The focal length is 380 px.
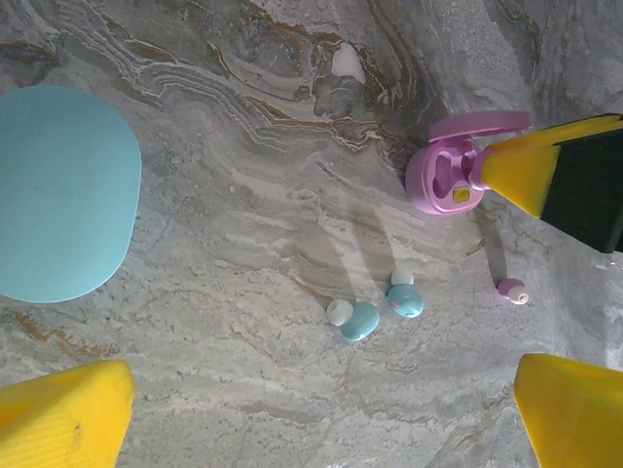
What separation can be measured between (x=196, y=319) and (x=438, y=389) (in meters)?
0.166

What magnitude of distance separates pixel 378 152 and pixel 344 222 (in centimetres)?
4.4

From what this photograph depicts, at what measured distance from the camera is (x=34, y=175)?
0.098 m

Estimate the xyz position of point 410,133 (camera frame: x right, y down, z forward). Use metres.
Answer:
(0.054, -0.058, 0.217)

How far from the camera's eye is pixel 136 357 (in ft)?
0.453

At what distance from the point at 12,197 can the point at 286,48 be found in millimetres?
122

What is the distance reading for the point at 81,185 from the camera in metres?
0.104

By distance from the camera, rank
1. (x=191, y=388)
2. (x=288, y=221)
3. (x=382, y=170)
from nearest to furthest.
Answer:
(x=191, y=388)
(x=288, y=221)
(x=382, y=170)

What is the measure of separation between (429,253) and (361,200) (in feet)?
0.206

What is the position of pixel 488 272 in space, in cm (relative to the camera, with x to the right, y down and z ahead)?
(12.1, 2.7, 26.8)

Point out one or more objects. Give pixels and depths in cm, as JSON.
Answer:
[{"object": "teal case", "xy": [63, 190], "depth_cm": 10.2}]

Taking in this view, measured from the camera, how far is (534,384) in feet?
0.280

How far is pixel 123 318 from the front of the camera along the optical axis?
135 millimetres

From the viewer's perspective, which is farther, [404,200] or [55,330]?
[404,200]

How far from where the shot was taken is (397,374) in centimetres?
21.8

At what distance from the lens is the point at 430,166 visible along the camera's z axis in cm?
20.3

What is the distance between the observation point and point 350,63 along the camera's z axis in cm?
19.1

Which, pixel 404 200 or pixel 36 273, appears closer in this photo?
pixel 36 273
